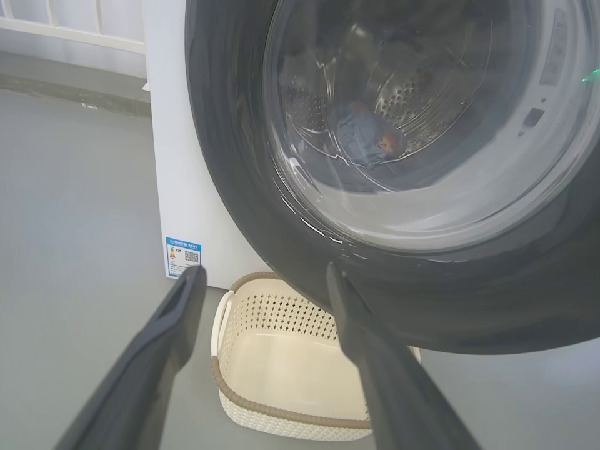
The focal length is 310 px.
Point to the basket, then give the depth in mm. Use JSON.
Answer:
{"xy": [281, 363], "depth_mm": 532}

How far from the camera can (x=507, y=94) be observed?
376mm

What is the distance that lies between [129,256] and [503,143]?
0.673 metres

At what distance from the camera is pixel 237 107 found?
1.167ft

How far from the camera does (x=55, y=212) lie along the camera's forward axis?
63.1cm

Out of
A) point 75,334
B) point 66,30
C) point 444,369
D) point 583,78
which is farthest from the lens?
point 66,30

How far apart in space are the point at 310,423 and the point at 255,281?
215mm

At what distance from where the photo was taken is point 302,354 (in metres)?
0.555

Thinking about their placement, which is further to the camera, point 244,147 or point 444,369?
point 444,369

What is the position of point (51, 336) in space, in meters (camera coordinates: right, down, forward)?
(-0.403, 0.183, 0.457)

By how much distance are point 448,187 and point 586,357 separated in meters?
0.606

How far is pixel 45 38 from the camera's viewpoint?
37.10 inches

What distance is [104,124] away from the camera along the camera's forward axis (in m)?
0.901

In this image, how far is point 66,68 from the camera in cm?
98.8

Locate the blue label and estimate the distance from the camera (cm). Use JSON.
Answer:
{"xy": [182, 254], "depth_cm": 53.9}

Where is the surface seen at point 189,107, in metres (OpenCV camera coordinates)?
(-0.139, -0.149, 0.370)

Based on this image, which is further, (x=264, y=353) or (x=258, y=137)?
(x=264, y=353)

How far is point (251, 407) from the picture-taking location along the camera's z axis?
342 mm

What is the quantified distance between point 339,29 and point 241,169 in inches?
8.02
